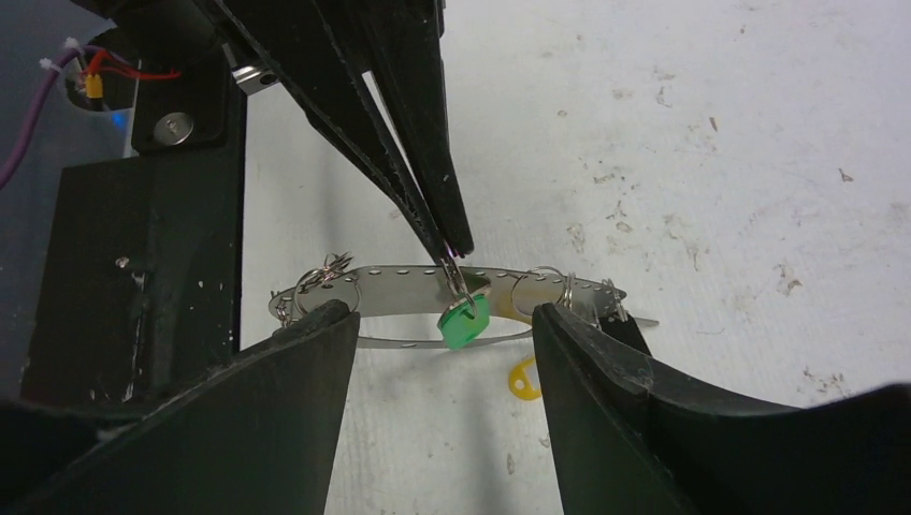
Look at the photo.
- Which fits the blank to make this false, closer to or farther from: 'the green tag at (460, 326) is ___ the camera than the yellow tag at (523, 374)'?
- Farther from
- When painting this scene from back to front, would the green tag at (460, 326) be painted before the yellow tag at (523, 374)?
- No
